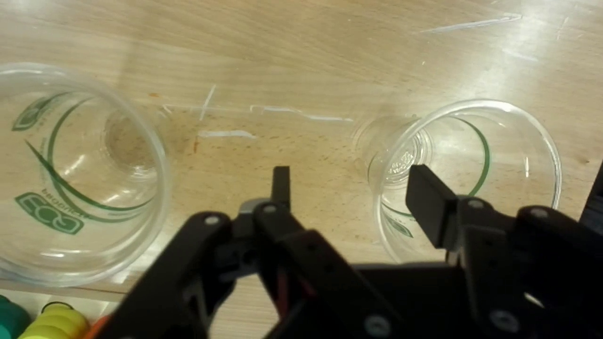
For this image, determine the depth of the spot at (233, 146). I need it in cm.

around 26.0 centimeters

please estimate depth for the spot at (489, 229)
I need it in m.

around 0.102 meters

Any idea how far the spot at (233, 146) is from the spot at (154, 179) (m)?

around 0.062 meters

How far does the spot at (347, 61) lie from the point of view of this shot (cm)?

around 25.2 centimeters

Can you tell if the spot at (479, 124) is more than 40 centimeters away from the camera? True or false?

false

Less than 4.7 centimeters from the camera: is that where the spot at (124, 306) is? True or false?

false

